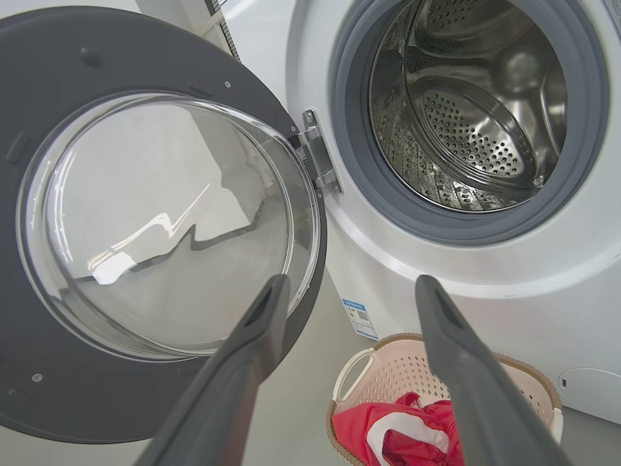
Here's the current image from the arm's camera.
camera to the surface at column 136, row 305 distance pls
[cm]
32.2 cm

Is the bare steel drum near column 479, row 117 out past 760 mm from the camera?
nope

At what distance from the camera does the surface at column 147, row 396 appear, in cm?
32.4 cm

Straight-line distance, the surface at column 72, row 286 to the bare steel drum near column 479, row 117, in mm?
617 mm

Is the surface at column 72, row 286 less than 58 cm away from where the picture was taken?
yep

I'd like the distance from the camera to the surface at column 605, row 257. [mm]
274 mm

